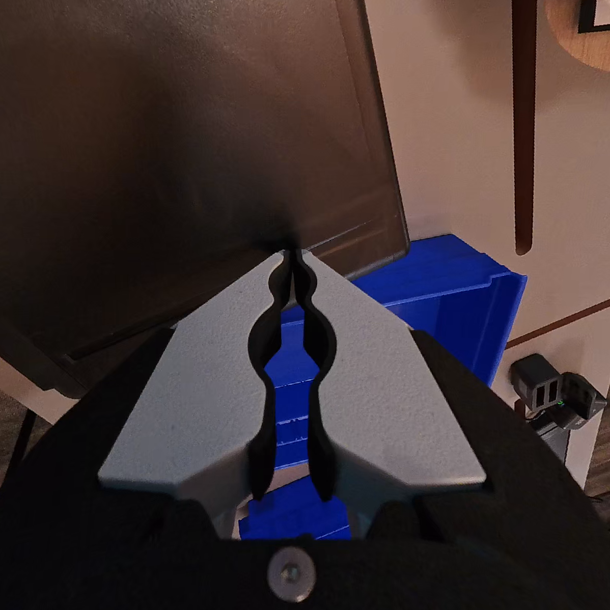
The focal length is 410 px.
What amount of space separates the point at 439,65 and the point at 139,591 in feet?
1.270

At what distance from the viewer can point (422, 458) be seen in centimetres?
6.9

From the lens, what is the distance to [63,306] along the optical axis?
14.5 cm

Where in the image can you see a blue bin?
(448,302)

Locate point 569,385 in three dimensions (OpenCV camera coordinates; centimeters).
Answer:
(39.0, 11.5, 62.8)

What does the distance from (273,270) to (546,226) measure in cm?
46.1

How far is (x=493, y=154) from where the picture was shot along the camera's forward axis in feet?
1.301

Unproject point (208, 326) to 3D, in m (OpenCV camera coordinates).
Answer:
(-0.023, 0.004, 0.095)

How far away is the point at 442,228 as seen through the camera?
0.439 metres

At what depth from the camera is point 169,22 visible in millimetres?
101

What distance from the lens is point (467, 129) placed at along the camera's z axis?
37.3cm

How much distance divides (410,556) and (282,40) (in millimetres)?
121

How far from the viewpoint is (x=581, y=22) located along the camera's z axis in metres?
0.232

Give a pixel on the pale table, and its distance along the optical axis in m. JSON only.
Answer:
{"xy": [453, 64], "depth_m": 0.334}

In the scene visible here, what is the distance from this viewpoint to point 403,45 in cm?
31.5
